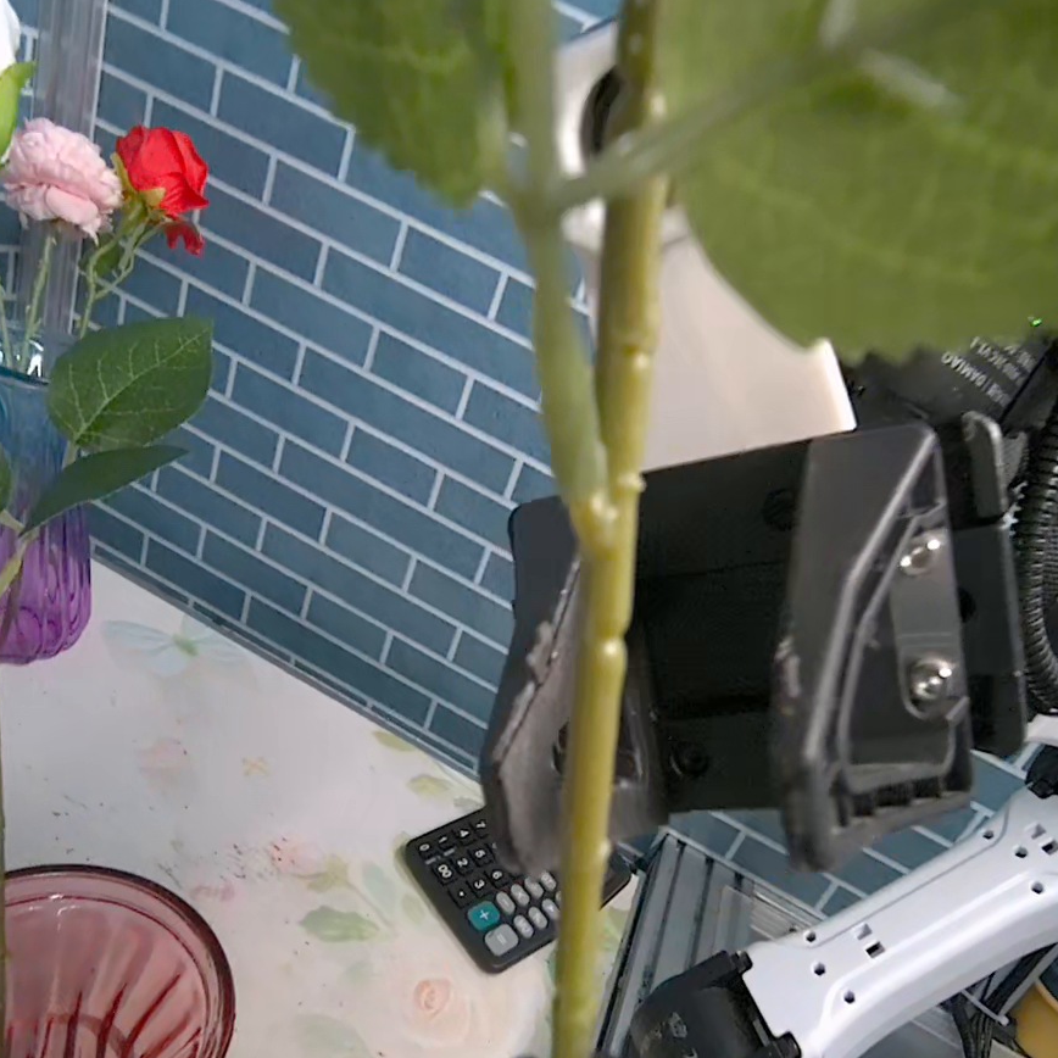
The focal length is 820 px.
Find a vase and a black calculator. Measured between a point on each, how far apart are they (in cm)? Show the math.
Vase: pixel (115, 980), depth ~ 27.5 cm
Black calculator: pixel (496, 908), depth ~ 61.0 cm
Gap in the image plane ~ 13.5 cm
Depth gap = 61.0 - 27.5 = 33.5 cm
Total distance = sqrt(gap in the image plane**2 + depth gap**2) = sqrt(13.5**2 + 33.5**2) = 36.1 cm
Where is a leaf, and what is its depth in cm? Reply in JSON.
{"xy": [131, 380], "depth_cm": 27.9}
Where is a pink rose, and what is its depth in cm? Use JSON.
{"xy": [57, 182], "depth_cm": 55.5}
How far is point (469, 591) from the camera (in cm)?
76.9
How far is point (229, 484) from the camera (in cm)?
80.5
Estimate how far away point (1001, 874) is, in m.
0.418
